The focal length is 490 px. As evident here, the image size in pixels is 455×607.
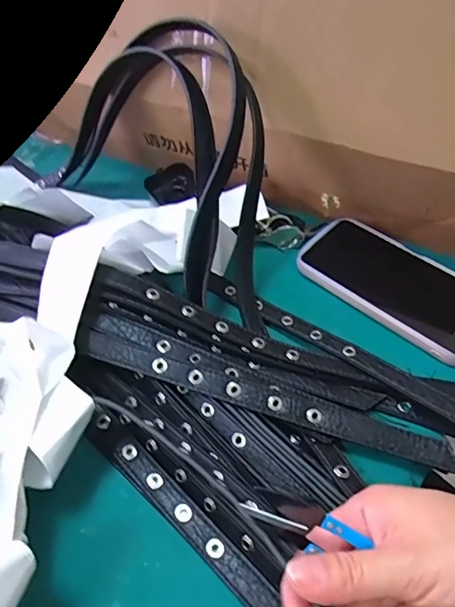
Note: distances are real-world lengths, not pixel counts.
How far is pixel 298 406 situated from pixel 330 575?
0.476 ft

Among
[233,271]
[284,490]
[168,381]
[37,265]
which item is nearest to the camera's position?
[284,490]

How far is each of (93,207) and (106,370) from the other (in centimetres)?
16.1

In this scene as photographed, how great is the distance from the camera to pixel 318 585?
20.4 centimetres

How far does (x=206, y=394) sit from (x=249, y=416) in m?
0.04

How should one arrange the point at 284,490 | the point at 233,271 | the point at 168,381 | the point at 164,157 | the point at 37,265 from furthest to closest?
the point at 164,157 → the point at 233,271 → the point at 37,265 → the point at 168,381 → the point at 284,490

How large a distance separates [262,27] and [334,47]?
6.4 centimetres

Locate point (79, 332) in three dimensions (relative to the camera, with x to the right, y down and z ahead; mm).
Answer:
(-113, 22, 370)

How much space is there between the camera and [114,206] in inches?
18.52

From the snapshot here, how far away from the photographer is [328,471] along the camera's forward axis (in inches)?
12.54

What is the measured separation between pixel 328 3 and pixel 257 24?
0.06m

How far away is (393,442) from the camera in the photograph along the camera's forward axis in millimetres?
329

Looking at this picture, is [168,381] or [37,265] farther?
[37,265]

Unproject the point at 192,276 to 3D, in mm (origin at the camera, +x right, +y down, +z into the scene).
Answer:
(-28, -22, 390)

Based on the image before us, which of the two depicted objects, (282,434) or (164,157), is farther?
(164,157)

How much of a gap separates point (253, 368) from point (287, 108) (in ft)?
0.72

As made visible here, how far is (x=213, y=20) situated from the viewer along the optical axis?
0.41m

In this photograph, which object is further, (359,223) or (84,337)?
(359,223)

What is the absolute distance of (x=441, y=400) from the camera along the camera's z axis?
343mm

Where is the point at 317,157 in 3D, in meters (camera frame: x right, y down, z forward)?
(0.079, -0.128, 0.426)

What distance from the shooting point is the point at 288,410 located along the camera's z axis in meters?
0.34

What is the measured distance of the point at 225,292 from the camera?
0.44 metres

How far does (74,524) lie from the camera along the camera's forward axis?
323 millimetres
